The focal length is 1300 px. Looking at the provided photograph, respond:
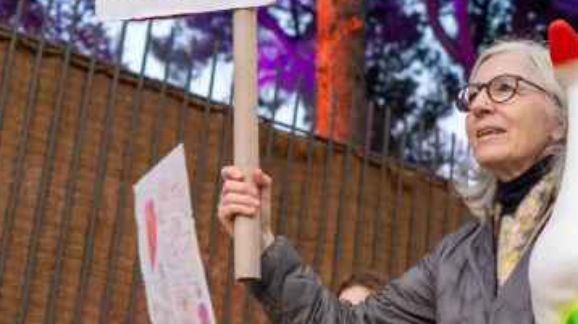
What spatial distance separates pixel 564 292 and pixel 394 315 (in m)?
0.59

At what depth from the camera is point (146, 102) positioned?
5350 mm

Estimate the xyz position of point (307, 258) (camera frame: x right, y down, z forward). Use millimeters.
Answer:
(85, 439, 5904)

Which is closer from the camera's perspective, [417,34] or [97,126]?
[97,126]

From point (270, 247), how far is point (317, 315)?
0.15 m

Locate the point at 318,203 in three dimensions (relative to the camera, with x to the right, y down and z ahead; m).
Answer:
(0.14, 0.19, 6.01)

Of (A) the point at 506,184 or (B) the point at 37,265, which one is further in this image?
(B) the point at 37,265

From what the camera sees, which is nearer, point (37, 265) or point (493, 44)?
point (493, 44)

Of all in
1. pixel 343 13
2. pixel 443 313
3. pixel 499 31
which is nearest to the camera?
pixel 443 313

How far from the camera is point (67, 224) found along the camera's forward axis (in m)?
4.92

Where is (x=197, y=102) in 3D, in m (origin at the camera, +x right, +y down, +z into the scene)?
(-0.39, -0.26, 5.55)

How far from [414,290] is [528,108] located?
40cm

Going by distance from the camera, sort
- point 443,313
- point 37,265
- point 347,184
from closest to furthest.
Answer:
1. point 443,313
2. point 37,265
3. point 347,184

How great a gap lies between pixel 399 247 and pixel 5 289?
228 cm

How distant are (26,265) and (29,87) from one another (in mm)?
672

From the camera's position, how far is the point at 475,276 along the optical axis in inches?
86.2

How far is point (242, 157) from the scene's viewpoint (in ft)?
7.82

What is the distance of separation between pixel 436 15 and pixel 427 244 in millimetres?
9994

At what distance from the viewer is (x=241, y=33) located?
2.54 metres

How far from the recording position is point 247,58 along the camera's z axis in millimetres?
2496

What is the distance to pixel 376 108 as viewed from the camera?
14308 mm

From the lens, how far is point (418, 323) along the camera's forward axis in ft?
7.75

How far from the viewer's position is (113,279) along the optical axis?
5047 mm
